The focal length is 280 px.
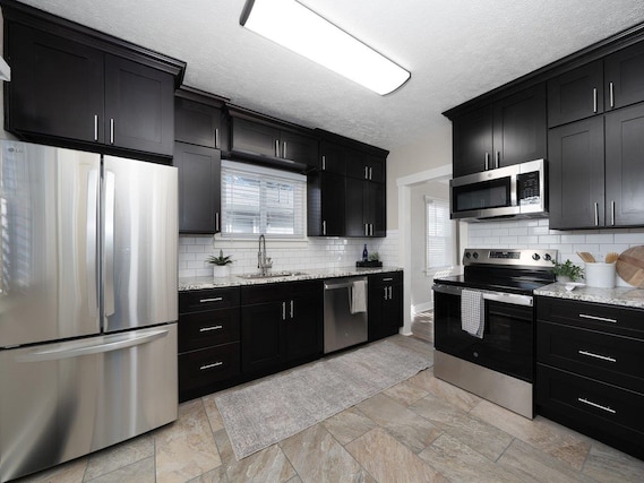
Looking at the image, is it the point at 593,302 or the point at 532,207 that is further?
the point at 532,207

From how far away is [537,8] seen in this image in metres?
1.60

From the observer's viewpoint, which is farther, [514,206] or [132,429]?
[514,206]

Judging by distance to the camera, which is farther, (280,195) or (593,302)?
(280,195)

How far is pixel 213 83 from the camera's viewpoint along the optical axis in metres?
2.49

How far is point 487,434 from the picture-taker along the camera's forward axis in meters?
1.81

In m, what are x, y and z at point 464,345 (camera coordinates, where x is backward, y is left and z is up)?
(-2.36, -1.26, -0.91)

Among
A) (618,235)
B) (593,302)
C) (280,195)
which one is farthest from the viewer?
(280,195)

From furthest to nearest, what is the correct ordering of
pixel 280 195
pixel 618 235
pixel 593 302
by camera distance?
pixel 280 195, pixel 618 235, pixel 593 302

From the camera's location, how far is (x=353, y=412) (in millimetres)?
2131

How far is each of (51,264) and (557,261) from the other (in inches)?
144

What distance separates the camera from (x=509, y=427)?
188 cm

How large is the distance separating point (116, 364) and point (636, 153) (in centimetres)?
369

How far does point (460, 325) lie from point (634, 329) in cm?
108

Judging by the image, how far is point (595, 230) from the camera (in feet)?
7.07

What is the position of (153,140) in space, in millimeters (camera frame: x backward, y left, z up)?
(-2147, 1269, 762)

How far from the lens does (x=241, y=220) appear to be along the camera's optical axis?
328 centimetres

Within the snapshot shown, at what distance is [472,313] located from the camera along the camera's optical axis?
7.35 ft

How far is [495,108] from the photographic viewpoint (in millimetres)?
2512

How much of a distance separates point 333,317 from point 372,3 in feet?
8.94

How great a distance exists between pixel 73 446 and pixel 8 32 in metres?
2.47

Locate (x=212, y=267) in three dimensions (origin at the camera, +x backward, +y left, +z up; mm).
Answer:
(-3006, 1167, -277)

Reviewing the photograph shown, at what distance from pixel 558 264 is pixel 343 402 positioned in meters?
2.20
